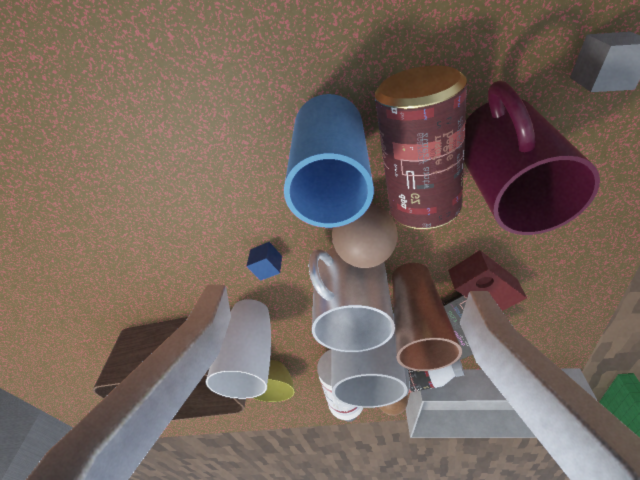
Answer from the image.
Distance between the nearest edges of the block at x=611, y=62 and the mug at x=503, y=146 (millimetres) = 32
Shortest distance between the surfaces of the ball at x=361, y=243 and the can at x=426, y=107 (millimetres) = 5
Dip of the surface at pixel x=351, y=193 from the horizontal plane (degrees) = 90
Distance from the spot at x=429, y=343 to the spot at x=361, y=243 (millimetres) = 166
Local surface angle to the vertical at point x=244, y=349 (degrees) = 1
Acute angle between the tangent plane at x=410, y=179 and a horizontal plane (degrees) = 27
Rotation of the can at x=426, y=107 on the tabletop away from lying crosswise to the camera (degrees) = 77
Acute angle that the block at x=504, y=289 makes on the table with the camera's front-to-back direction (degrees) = 52
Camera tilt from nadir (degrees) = 43
